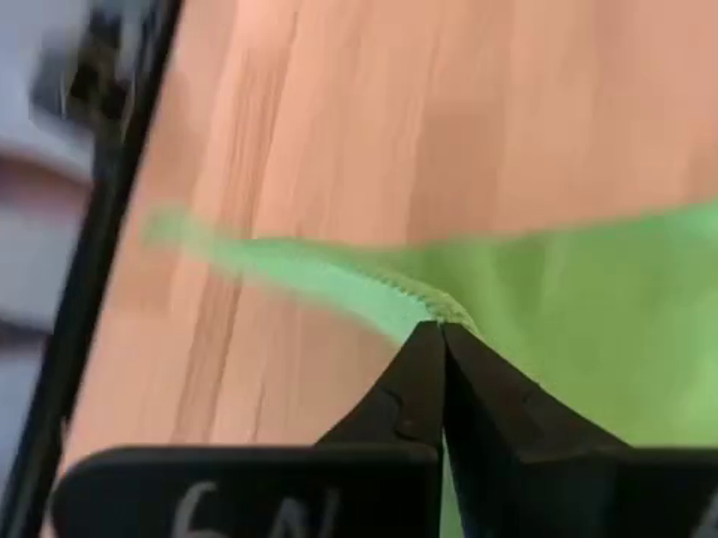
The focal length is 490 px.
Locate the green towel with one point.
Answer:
(424, 304)

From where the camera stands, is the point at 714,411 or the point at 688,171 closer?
the point at 714,411

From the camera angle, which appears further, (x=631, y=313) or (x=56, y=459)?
(x=56, y=459)

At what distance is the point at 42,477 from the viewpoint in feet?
0.980

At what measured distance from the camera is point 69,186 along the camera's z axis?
0.335 m

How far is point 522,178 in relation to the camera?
0.847 ft

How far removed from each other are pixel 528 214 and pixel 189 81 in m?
0.245

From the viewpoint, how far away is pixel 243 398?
274 millimetres

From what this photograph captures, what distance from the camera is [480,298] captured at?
24.6 cm

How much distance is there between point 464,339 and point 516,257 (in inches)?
6.48

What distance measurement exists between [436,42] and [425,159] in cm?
7.8

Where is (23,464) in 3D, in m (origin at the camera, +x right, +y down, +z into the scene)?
(-0.197, 0.115, 0.303)

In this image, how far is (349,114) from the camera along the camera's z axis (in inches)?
11.79

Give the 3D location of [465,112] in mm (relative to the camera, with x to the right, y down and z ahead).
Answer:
(62, -90, 277)

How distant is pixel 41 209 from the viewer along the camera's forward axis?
13.02 inches

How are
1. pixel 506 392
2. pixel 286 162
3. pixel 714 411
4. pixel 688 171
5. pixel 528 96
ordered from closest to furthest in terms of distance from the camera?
pixel 506 392 → pixel 714 411 → pixel 688 171 → pixel 528 96 → pixel 286 162

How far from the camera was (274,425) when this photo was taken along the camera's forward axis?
265 mm

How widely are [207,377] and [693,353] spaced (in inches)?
9.79
